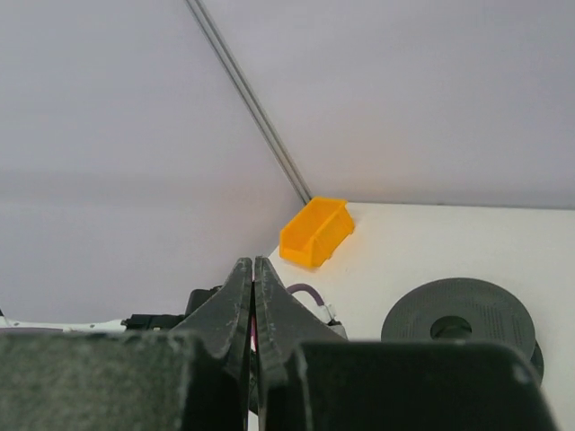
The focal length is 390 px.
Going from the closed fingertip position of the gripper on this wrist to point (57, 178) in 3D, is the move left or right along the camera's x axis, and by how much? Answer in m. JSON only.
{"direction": "left", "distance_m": 0.449}

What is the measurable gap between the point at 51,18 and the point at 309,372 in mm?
919

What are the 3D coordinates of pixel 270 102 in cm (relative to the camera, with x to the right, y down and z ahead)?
(-4.6, -30.0, 103.4)

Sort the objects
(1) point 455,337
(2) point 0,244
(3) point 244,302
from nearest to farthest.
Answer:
(3) point 244,302
(1) point 455,337
(2) point 0,244

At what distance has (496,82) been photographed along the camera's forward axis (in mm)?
671

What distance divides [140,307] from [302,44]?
697mm

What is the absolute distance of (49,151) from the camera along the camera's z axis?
2.400ft

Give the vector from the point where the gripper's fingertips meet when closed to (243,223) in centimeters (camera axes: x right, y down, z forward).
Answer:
(-11.2, 0.2, 91.6)

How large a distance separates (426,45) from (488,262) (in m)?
0.396

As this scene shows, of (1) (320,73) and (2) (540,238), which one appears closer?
(2) (540,238)

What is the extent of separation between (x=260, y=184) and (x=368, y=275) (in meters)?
0.428

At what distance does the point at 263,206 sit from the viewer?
1110 millimetres

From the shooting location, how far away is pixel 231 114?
3.342 ft

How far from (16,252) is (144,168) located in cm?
31.0

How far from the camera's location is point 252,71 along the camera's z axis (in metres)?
0.998

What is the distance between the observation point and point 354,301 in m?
0.782

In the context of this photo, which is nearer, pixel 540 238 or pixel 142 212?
pixel 540 238

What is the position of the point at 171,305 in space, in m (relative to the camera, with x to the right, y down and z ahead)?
(-0.287, 0.222, 0.930)

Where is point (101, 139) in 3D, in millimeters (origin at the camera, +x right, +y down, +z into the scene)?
(-397, -162, 799)

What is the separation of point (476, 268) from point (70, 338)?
76.6 centimetres

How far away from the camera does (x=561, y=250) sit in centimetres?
65.7

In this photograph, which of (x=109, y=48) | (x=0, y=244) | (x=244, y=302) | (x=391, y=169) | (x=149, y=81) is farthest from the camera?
(x=391, y=169)

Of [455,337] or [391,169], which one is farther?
[391,169]

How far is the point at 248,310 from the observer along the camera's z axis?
95 millimetres

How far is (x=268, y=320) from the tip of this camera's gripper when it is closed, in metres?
0.064

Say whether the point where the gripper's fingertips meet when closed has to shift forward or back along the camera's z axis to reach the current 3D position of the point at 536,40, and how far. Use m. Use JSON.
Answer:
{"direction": "forward", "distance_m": 0.450}

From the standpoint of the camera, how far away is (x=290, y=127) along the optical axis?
1055 millimetres
